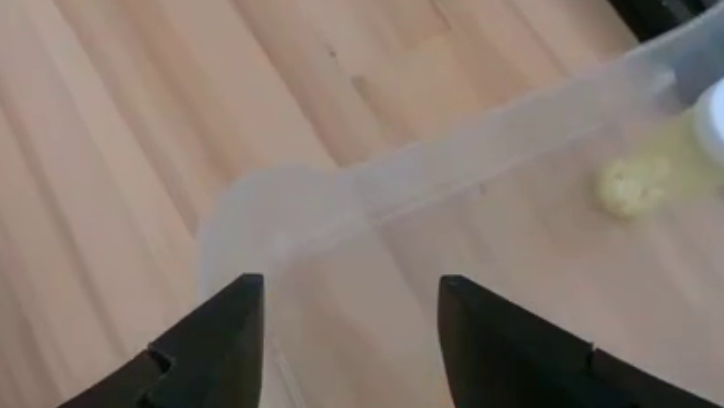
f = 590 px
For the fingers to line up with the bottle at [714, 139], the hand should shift 4in right.
